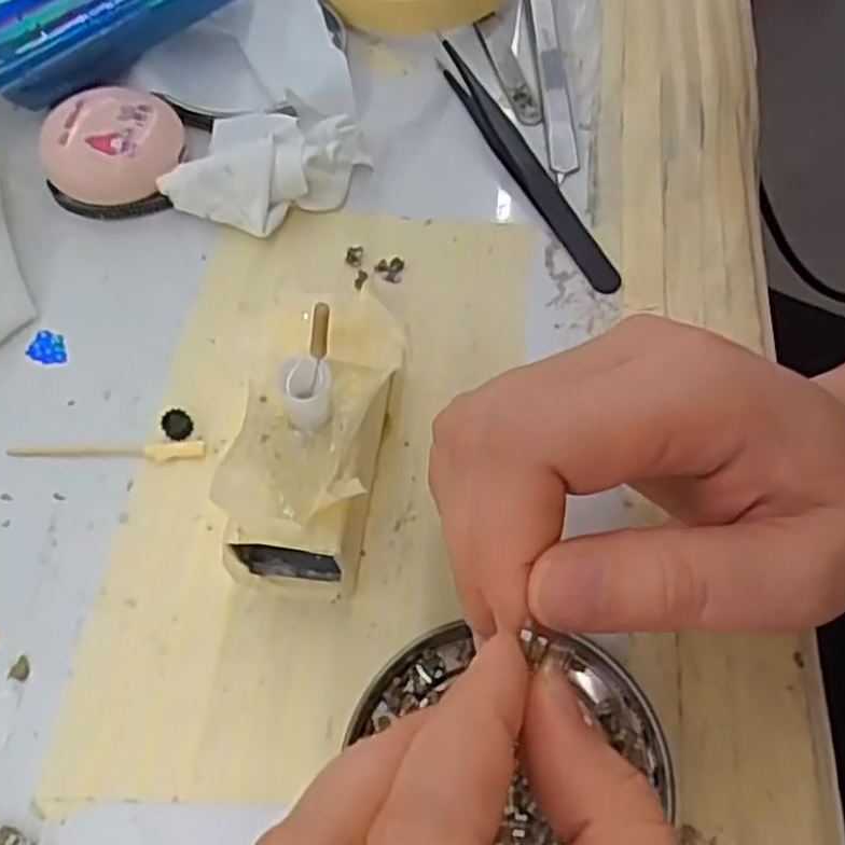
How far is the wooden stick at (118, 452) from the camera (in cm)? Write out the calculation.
Opposite edges: (10, 456), (207, 449)
True size ~ 6.0 cm
Size in the image = sqrt((207 - 10)**2 + (456 - 449)**2) = 197 px
Focal length ~ 840 px
Distance = focal length * true size / size in the image = 840 * 6.0 / 197 = 25.6 cm
